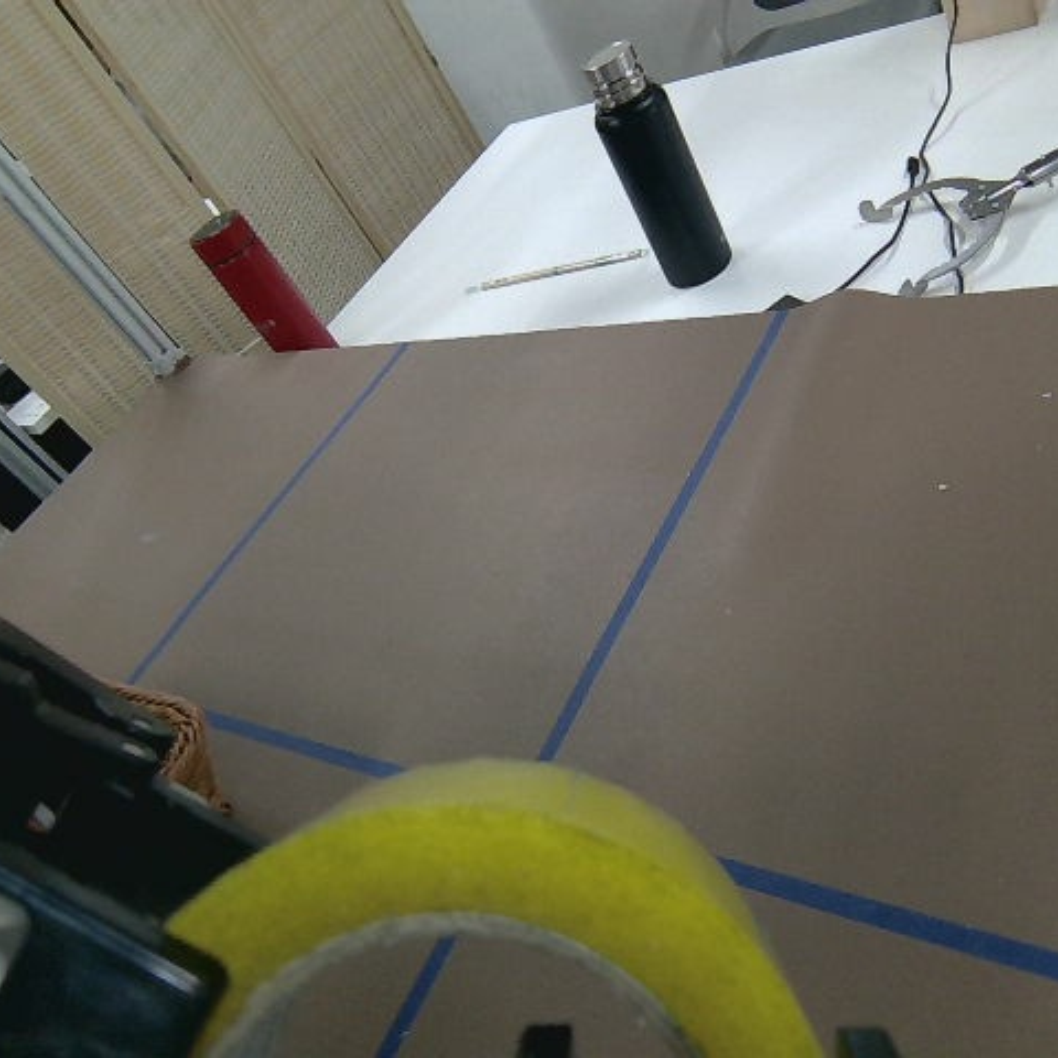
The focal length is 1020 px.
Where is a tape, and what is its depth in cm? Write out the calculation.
Pixel: (474, 847)
Edge pixels: (186, 907), (746, 909)
Size in the image = sqrt((746 - 186)^2 + (909 - 907)^2) = 560 px
Physical size ≈ 7.9 cm
Depth = focal length * physical size / size in the image = 1020 * 7.9 / 560 = 14.4 cm
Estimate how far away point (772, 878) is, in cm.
43.6
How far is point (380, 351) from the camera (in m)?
0.98
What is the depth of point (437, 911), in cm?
13.7
